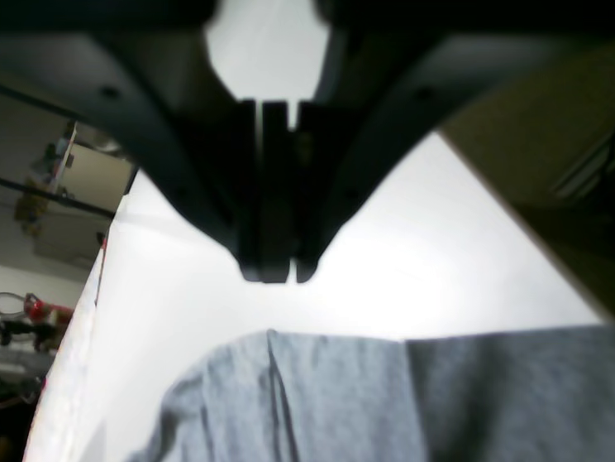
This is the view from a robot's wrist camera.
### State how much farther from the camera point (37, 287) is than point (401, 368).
Roughly 139.0 inches.

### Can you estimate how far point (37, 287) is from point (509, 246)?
Roughly 170.0 inches.

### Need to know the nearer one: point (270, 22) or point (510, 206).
Point (510, 206).

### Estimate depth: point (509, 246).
Roughly 6.5 inches.

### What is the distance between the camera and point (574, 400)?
Roughly 5.2 inches.

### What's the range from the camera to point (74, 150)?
Roughly 162.4 inches.

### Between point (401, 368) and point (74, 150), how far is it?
Roughly 182.8 inches.

